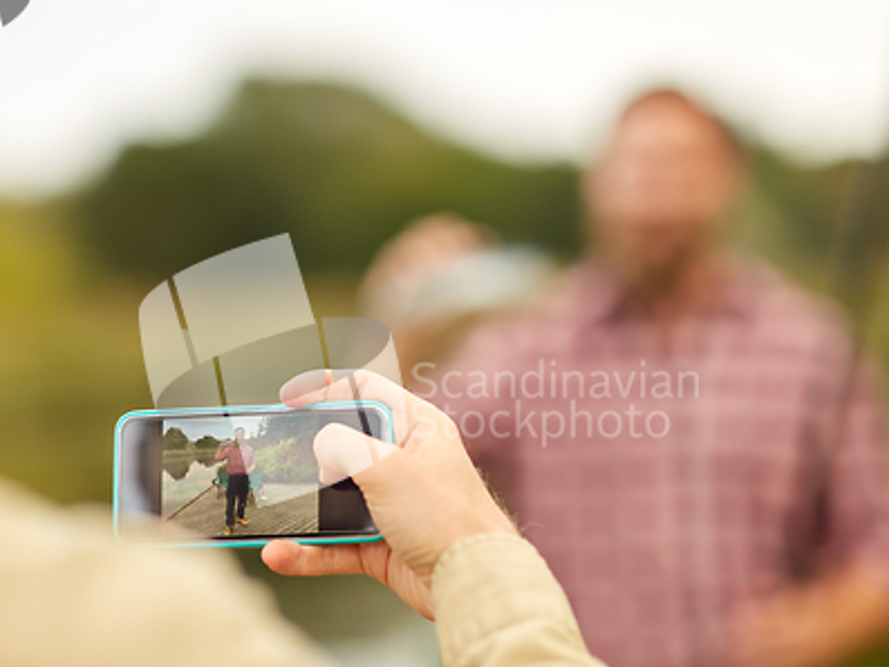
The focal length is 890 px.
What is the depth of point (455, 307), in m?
0.753
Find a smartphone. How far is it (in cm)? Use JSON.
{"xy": [238, 475], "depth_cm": 53.9}
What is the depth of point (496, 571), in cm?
45.4
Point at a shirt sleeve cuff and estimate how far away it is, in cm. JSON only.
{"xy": [493, 592], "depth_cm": 44.6}
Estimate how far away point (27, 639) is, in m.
0.322
